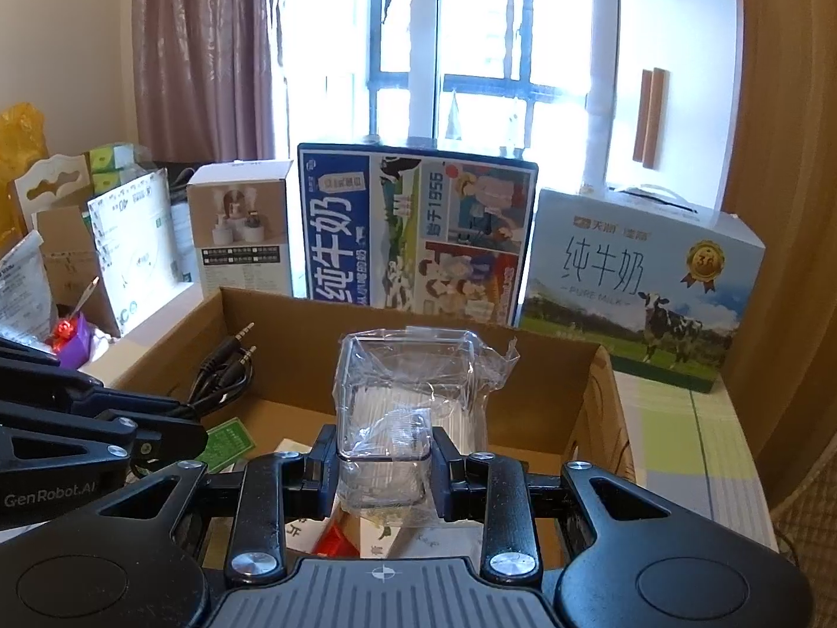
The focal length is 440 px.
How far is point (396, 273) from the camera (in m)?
0.543
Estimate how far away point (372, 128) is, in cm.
298.5
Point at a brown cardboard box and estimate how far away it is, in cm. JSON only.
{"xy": [559, 411], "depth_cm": 35.3}
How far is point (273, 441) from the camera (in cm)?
39.8
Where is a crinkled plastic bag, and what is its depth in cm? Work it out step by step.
Position in the image: (408, 381)
Edge pixels: (394, 525), (434, 329)
Size in pixels = sqrt((434 - 394)^2 + (525 - 329)^2) = 200 px
True size ≈ 7.3 cm
Depth = focal length * true size / size in pixels = 440 * 7.3 / 200 = 16.1 cm
